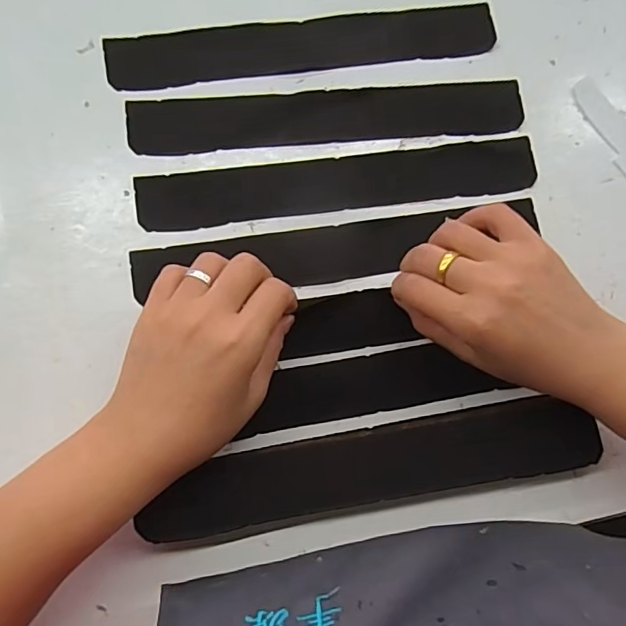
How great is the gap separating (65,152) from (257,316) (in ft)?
0.574

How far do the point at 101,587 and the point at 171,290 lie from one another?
0.576ft

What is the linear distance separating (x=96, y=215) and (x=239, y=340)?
0.144m

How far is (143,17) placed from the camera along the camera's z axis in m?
0.339

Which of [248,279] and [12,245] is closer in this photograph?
[248,279]

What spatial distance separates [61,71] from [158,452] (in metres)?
0.252

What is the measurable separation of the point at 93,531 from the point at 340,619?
0.382ft

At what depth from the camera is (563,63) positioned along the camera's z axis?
1.167 ft

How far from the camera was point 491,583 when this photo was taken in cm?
20.7

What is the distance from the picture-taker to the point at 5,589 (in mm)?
216

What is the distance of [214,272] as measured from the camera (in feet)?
0.884

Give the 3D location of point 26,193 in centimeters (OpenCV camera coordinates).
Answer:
(-17.7, -7.4, 31.9)

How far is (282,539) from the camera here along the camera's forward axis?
30.4 centimetres

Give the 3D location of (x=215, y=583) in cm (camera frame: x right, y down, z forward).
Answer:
(-4.6, 12.9, 24.7)

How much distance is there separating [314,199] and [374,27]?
0.131m

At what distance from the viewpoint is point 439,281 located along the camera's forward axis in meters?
0.271

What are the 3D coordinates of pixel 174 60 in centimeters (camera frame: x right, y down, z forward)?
(-9.1, -16.5, 33.8)

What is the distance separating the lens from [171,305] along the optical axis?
0.262 meters

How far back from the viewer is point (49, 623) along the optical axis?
277 mm

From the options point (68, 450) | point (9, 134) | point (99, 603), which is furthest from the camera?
point (9, 134)

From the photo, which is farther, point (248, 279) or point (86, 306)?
point (86, 306)

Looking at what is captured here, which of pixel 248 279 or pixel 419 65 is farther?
pixel 419 65

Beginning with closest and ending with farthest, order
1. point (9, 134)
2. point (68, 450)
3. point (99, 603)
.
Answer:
point (68, 450)
point (99, 603)
point (9, 134)
